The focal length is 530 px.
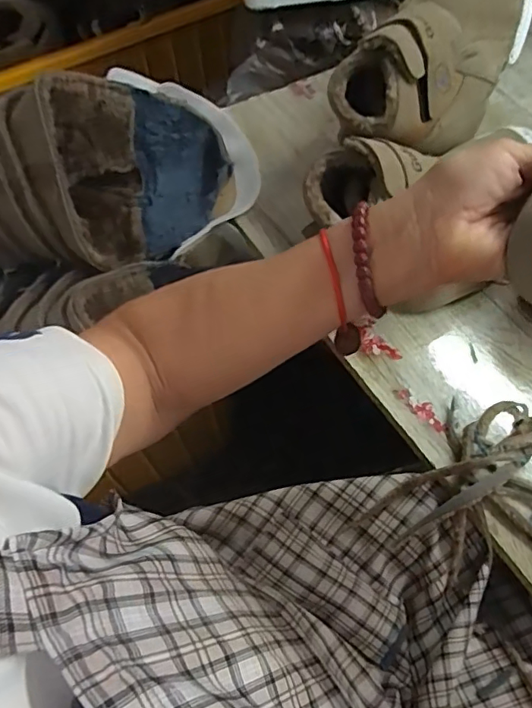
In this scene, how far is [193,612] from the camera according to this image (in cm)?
26.1

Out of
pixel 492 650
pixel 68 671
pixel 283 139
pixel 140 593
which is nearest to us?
pixel 68 671

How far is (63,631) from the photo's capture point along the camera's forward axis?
0.194m

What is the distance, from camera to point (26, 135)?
63.4 cm

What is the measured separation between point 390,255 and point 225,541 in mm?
299

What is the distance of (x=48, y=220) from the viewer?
659 mm

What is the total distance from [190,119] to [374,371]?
35.5 centimetres

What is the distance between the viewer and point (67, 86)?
24.67 inches

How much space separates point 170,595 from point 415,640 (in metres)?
0.319

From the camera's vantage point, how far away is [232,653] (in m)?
0.256

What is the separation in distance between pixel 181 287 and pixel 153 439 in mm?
105

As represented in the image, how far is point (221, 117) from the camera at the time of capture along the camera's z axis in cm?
69.4

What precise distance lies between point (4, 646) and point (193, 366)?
0.665 feet

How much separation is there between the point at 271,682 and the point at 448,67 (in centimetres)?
60.1

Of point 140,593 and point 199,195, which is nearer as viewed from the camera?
point 140,593

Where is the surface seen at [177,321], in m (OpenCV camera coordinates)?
(-0.053, -0.016, 0.358)

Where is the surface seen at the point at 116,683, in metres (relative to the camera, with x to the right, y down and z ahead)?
(-0.055, 0.123, 0.187)

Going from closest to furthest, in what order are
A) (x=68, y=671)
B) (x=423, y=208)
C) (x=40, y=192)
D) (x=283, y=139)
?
(x=68, y=671)
(x=423, y=208)
(x=40, y=192)
(x=283, y=139)

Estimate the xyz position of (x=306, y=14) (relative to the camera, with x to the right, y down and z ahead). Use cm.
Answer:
(7.6, -52.0, 94.4)

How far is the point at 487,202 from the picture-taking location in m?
0.303

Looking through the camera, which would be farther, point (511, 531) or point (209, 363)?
point (511, 531)

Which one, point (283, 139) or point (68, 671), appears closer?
point (68, 671)

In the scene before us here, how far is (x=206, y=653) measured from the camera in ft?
0.799
